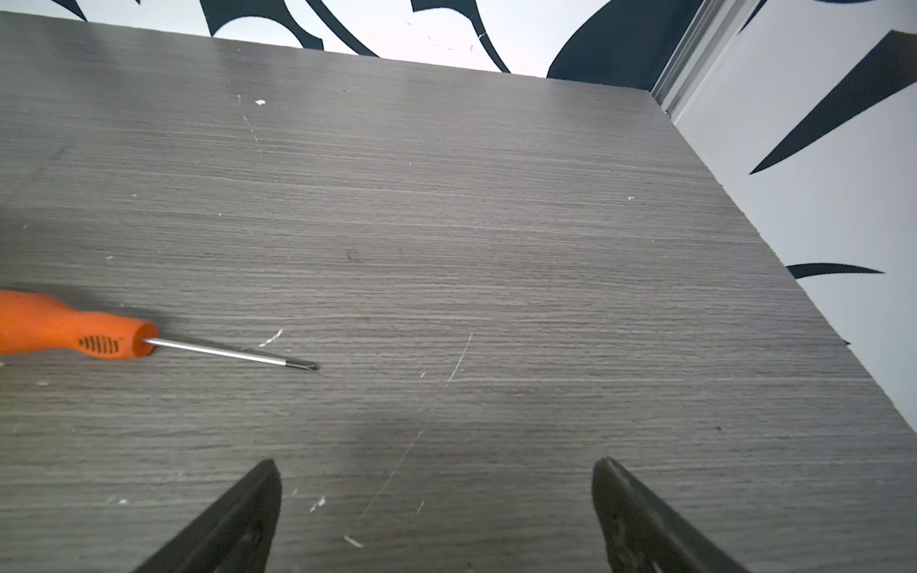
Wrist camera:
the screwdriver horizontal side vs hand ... left
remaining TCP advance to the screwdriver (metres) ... 0.051
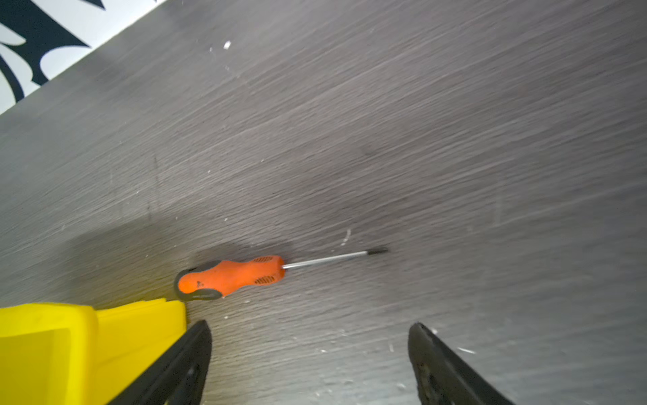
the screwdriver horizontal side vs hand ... left
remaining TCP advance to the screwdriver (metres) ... 0.058
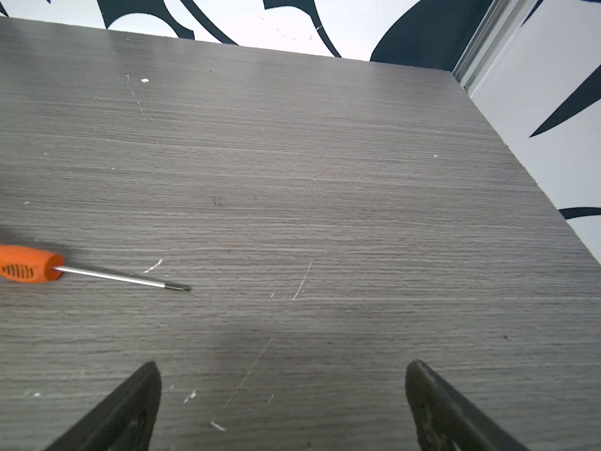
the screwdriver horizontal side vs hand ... left
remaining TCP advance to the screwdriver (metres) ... 0.051
